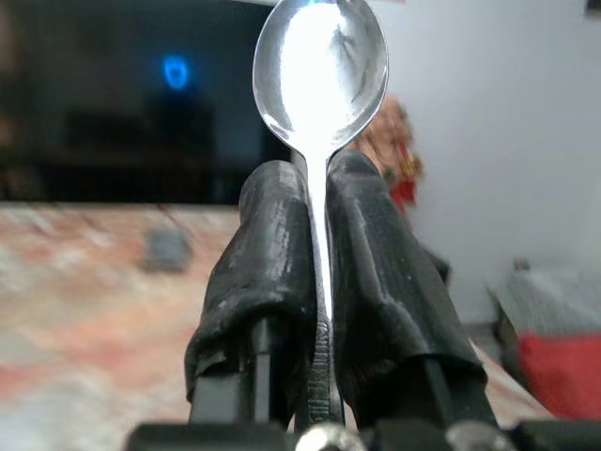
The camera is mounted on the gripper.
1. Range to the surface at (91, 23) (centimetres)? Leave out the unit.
82.5
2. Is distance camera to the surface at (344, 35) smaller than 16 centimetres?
yes
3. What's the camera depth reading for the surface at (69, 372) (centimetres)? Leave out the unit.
40.9
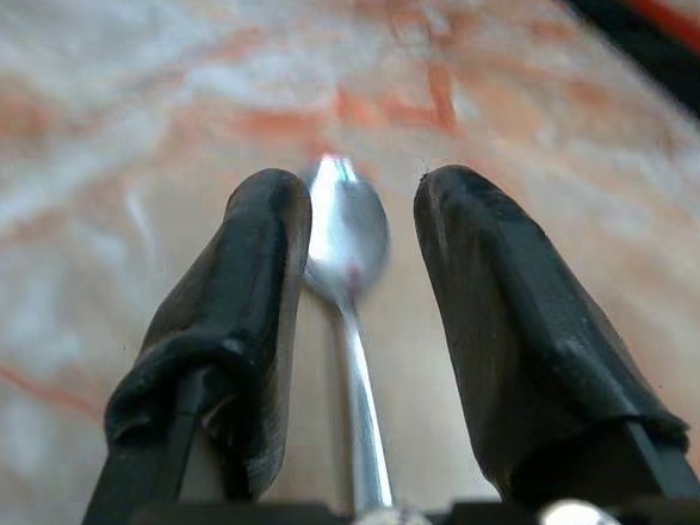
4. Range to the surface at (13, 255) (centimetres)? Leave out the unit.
16.2
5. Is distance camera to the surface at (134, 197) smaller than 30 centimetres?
yes
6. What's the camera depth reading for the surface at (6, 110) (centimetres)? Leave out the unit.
21.2
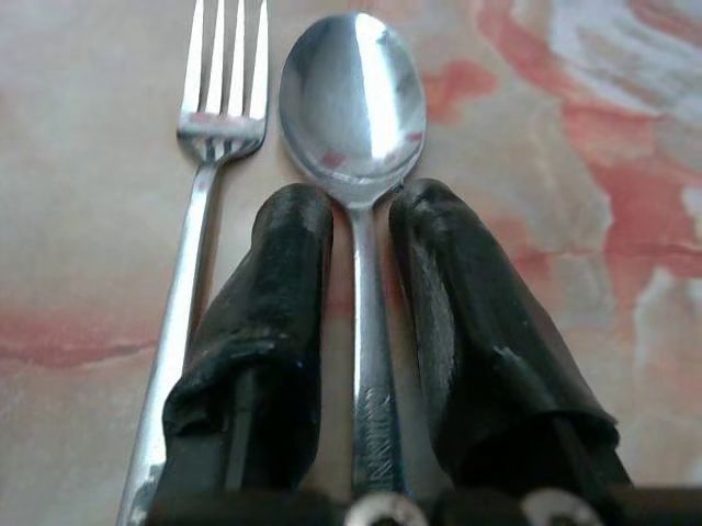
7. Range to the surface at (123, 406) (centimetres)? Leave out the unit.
8.2
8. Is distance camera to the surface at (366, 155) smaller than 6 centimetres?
no
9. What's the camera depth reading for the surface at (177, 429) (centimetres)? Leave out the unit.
6.2
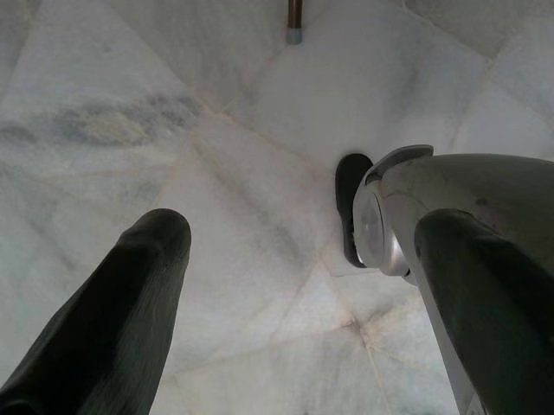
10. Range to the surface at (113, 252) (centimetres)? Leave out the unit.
7.5
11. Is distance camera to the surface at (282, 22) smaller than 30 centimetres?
no
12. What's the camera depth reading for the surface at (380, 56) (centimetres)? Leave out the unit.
52.0
